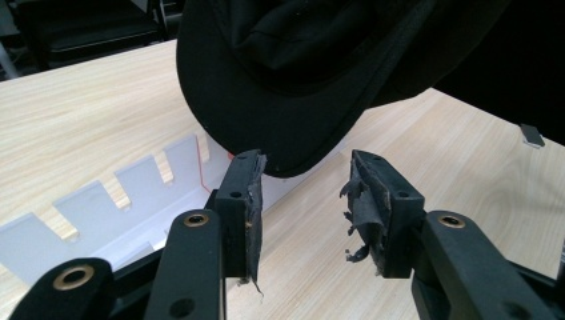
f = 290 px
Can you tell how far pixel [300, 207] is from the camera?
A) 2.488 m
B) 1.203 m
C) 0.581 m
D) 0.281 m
D
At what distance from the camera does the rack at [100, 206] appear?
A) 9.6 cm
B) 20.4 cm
B
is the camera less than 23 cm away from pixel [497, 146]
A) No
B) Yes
A
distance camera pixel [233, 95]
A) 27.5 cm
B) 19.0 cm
B
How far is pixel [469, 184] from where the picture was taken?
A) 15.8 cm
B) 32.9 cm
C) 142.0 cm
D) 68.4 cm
B
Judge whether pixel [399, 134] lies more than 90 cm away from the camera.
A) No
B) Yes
A
